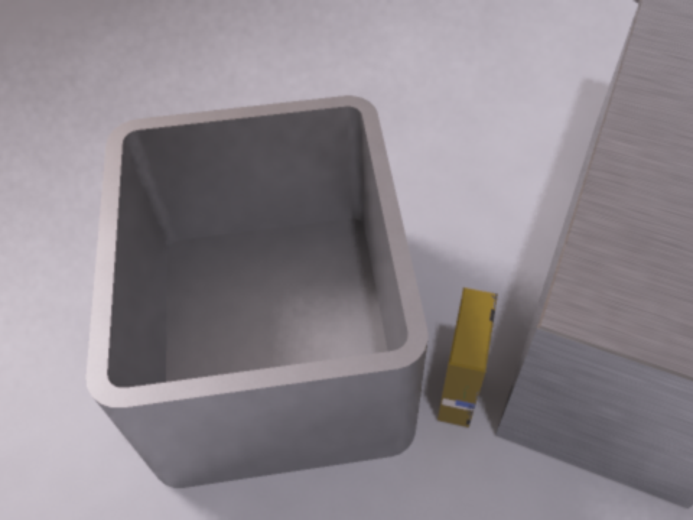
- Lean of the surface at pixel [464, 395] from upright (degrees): 0
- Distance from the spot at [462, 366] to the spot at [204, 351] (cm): 11.4
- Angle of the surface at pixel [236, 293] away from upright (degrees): 90
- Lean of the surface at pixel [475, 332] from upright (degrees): 90
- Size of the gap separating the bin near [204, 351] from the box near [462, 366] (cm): 0.9
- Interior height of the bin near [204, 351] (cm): 7.1
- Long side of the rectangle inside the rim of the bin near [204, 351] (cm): 10.8
